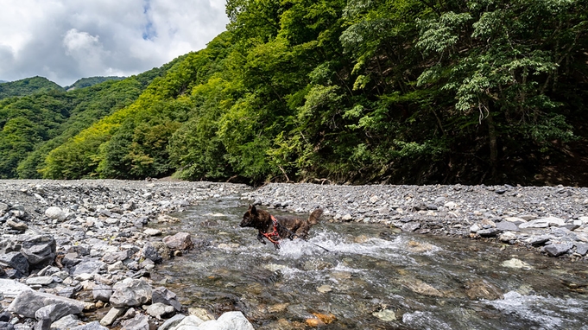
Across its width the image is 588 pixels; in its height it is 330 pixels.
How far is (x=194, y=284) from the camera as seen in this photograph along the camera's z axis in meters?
4.51

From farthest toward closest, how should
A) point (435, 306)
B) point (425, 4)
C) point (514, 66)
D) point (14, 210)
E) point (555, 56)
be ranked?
1. point (425, 4)
2. point (555, 56)
3. point (514, 66)
4. point (14, 210)
5. point (435, 306)

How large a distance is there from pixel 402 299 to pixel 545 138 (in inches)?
437

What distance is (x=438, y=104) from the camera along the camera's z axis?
629 inches

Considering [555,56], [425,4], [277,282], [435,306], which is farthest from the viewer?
[425,4]

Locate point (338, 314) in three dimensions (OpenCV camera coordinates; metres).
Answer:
(0.57, 1.95, 3.68)

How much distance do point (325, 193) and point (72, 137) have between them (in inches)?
3181

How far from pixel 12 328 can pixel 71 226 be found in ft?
18.4

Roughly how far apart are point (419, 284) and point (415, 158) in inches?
526

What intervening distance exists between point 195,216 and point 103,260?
564cm

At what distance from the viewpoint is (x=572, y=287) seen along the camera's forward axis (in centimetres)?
425

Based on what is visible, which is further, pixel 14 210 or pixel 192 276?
pixel 14 210

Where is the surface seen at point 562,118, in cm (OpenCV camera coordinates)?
(1000, -172, 1049)

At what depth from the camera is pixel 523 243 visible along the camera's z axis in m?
6.17

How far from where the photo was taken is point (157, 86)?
74562mm

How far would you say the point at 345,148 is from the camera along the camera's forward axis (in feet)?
59.8

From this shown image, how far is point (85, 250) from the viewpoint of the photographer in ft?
17.4

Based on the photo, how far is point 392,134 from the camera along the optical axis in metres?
16.2

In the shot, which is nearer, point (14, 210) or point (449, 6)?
point (14, 210)

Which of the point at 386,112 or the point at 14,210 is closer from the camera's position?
the point at 14,210

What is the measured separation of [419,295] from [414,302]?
0.92ft

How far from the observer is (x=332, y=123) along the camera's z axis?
747 inches

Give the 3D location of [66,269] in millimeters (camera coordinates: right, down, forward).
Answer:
(-3510, 1615, 4340)
